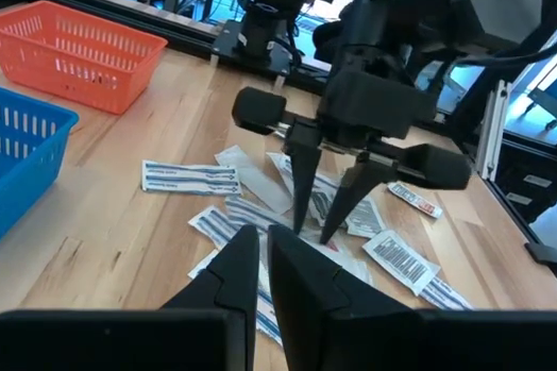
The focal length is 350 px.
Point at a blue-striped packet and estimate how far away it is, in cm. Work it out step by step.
Position in the image: (205, 180)
Opposite edges: (141, 175), (240, 182)
Size in the image = √((240 - 141)² + (182 - 175)²) = 99 px
True size ≈ 9.1 cm
Depth = focal length · true size / size in the image = 350 · 9.1 / 99 = 32.2 cm
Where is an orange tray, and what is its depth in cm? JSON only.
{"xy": [71, 55], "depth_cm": 32.2}
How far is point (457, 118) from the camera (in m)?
0.555
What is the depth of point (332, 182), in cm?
36.8
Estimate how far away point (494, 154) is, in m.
0.494
